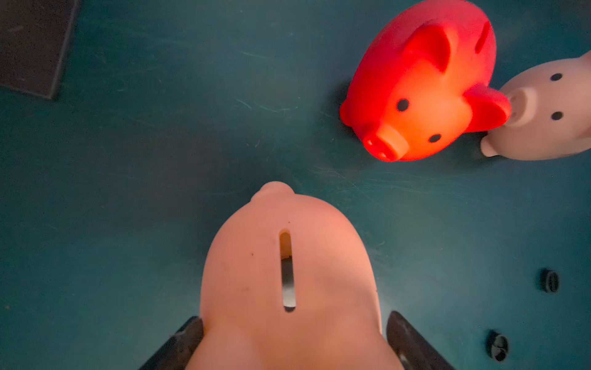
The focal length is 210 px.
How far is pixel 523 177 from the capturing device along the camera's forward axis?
0.308 meters

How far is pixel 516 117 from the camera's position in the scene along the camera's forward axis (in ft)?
0.745

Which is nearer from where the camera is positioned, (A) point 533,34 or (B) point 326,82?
(B) point 326,82

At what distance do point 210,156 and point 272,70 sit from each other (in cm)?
9.9

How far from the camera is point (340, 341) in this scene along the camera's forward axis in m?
0.076

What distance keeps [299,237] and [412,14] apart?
0.169 meters

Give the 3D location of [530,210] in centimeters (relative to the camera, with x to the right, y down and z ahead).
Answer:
(35.9, 2.2, 31.1)

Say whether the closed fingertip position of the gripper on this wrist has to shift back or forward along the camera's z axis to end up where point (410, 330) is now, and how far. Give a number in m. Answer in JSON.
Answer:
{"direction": "back", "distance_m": 0.017}

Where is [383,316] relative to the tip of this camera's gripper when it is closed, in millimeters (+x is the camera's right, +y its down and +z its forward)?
(102, 77, 136)

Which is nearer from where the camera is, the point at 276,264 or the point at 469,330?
the point at 276,264

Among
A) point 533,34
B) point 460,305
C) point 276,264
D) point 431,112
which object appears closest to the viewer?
point 276,264

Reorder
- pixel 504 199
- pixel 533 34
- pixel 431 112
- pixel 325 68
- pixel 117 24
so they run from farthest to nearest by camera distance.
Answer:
pixel 533 34 → pixel 504 199 → pixel 325 68 → pixel 117 24 → pixel 431 112

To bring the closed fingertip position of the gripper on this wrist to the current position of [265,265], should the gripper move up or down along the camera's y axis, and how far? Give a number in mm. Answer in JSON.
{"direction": "up", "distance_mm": 21}

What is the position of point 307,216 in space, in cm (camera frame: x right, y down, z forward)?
(0.7, 1.0, 10.1)

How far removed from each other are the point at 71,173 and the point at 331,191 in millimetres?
215

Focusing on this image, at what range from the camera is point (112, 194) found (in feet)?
0.527

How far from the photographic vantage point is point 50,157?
151 millimetres

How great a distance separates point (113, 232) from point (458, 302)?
1.248 ft

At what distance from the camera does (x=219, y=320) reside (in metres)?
0.084

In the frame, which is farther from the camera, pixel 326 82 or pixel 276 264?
pixel 326 82

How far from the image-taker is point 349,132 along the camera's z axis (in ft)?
0.729

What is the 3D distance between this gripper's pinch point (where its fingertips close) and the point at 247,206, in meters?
0.052

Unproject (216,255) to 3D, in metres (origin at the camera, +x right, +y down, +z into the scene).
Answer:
(-0.035, 0.027, 0.096)

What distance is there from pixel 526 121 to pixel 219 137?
31.8 centimetres

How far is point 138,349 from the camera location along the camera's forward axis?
0.535ft

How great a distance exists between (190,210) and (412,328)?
0.552 feet

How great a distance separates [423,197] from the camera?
0.250 m
